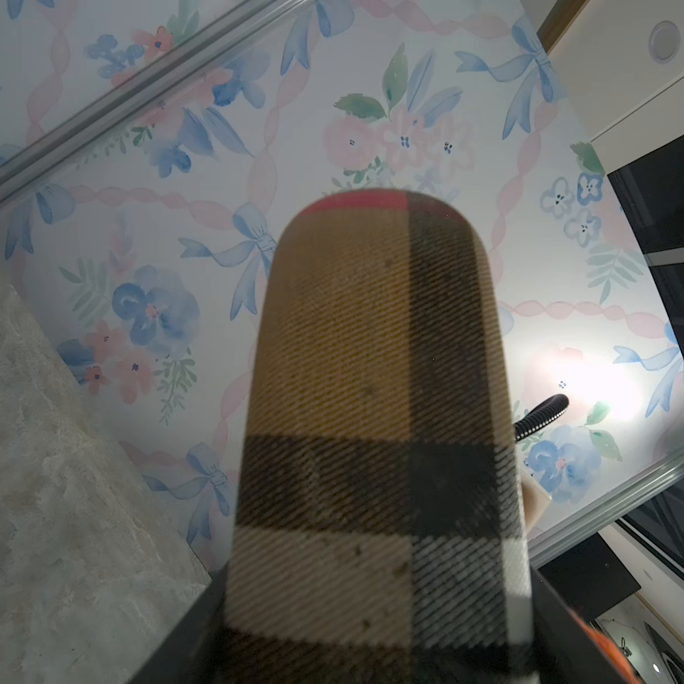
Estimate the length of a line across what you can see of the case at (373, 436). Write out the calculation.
Physical span ≈ 5.6 cm
Edges: (245, 436), (514, 436)
Span in pixels = 514 − 245 = 269 px
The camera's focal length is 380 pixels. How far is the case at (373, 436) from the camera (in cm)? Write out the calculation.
Depth = focal length × physical span / span in pixels = 380 × 5.6 / 269 = 7.9 cm
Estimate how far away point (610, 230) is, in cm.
66.0
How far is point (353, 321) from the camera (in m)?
0.09
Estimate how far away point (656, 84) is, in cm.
136.7
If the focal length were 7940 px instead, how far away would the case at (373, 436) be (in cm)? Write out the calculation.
Depth = focal length × physical span / span in pixels = 7940 × 5.6 / 269 = 165.3 cm
